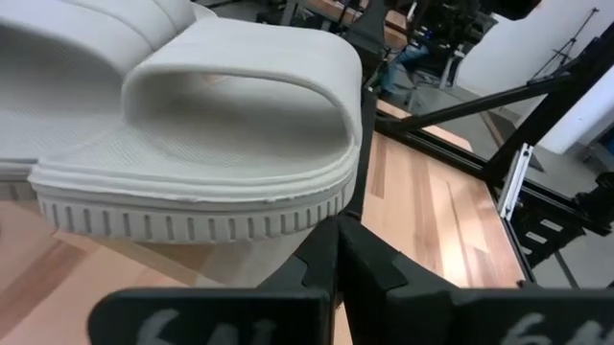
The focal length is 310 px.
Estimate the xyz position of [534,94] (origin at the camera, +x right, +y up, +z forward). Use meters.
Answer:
(0.421, 0.151, 0.572)

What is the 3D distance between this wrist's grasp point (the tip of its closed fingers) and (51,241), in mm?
277

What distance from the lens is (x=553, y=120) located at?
0.58 meters

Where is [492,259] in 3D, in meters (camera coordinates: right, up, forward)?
(0.284, -0.130, 0.477)

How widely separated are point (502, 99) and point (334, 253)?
65.8 centimetres

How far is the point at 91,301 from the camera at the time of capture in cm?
23.7

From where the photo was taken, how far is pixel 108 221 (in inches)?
4.02

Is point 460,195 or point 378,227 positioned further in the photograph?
point 460,195

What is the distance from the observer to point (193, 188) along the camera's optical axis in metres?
0.10

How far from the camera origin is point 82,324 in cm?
22.3

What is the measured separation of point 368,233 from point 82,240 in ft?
0.94

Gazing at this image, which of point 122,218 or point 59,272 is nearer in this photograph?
point 122,218

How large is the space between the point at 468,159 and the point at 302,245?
741mm

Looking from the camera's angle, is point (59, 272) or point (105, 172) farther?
point (59, 272)

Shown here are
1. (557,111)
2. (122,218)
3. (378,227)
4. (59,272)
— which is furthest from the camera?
(557,111)

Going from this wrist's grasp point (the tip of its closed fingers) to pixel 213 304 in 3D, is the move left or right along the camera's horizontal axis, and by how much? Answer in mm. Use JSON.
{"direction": "left", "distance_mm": 21}

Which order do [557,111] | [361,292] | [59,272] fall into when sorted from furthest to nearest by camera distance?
1. [557,111]
2. [59,272]
3. [361,292]

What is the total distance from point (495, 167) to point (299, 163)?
0.69m

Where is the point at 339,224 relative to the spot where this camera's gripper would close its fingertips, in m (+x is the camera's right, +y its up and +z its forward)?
(-0.001, 0.004, -0.016)

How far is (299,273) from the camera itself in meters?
0.06

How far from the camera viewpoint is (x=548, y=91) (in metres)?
0.56

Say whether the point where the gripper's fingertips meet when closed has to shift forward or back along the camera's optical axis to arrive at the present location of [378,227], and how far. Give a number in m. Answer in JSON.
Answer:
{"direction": "forward", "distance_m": 0.328}

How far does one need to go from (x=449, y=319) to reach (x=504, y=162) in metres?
0.74

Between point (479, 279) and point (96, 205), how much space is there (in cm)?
46.7

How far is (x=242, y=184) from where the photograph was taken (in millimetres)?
107

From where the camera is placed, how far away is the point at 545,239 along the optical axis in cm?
71.7

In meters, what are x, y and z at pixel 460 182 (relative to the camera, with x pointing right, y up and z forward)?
(0.316, -0.015, 0.647)
